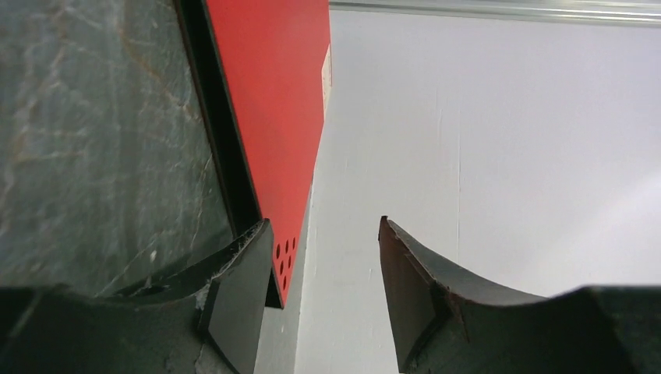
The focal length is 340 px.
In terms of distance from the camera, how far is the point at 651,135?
0.539 meters

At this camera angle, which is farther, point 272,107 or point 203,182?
point 272,107

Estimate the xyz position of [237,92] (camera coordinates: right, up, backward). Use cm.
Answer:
(-3.1, 3.3, -11.5)

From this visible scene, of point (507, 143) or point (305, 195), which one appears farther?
point (507, 143)

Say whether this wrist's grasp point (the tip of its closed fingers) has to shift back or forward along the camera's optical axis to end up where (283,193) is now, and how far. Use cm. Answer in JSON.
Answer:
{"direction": "forward", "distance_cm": 3.5}

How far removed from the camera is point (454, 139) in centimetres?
55.1

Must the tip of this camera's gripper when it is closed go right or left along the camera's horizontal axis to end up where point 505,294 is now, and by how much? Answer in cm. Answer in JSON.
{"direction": "right", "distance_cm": 3.6}

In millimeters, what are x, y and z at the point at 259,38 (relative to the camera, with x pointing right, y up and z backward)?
(-28, 61, -137)

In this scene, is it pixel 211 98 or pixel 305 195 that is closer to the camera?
pixel 211 98

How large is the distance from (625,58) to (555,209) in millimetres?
298

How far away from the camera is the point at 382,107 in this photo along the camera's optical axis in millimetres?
567

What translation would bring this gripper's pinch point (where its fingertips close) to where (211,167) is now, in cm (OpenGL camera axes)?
(-4.3, 2.4, 2.2)

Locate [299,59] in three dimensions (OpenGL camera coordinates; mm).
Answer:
(-19, 84, -219)

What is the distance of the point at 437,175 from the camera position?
541mm

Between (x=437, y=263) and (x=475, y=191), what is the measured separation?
0.485m

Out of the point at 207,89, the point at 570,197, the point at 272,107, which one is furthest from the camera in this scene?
the point at 570,197

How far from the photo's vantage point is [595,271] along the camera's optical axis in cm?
50.4

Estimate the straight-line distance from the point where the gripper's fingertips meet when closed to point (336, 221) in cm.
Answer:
38.3

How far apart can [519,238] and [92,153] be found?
0.572 meters

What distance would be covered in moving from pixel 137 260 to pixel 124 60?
0.048m

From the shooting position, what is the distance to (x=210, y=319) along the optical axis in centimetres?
7.1

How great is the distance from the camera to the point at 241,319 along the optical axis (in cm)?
9.5

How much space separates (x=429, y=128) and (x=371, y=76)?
0.134 meters

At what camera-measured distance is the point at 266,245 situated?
0.133 meters

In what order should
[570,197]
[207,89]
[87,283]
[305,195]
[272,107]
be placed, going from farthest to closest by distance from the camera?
[570,197] → [305,195] → [272,107] → [207,89] → [87,283]

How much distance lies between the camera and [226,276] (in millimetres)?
84

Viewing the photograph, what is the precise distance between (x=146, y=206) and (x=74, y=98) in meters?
0.033
